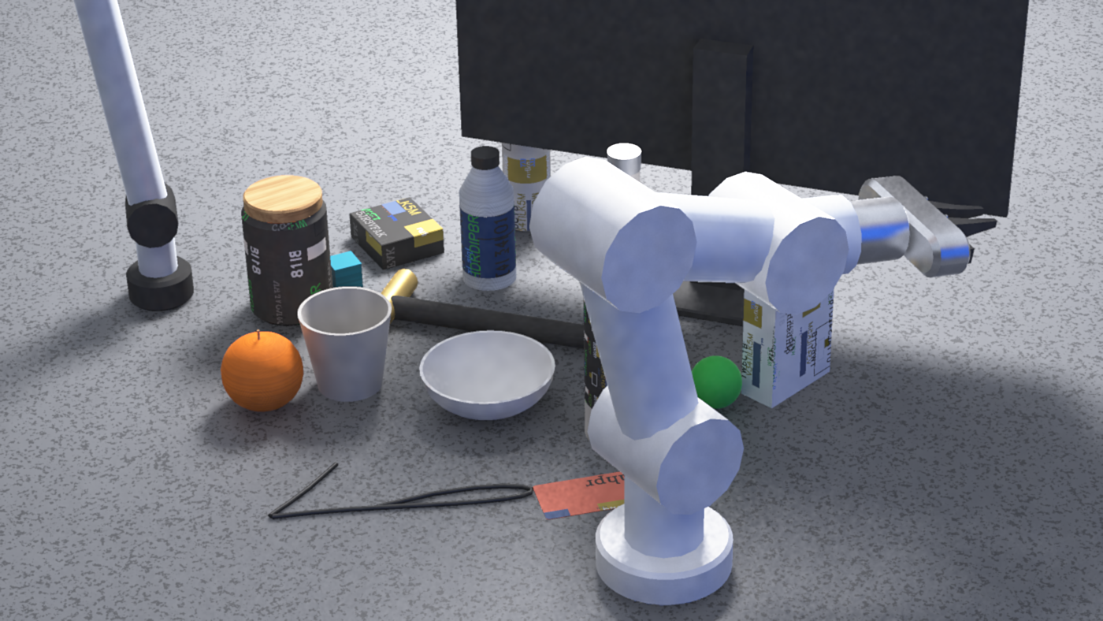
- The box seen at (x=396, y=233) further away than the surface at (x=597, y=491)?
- Yes
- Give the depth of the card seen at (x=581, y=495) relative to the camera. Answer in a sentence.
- Seen from the camera, the card seen at (x=581, y=495) lies at a depth of 2.10 metres.
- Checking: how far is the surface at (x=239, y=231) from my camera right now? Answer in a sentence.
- From where the picture was taken, the surface at (x=239, y=231) is about 2.54 metres away.
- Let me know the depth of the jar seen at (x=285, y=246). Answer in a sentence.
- The estimated depth of the jar seen at (x=285, y=246) from the camera is 2.31 metres.
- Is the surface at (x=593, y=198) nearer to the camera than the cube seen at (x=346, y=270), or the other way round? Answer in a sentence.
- Of the cube seen at (x=346, y=270) and the surface at (x=593, y=198), the camera is closer to the surface at (x=593, y=198).
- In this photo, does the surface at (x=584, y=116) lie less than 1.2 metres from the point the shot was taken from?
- No
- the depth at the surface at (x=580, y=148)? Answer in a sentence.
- Along the camera's viewing axis, the surface at (x=580, y=148) is 2.40 metres out.
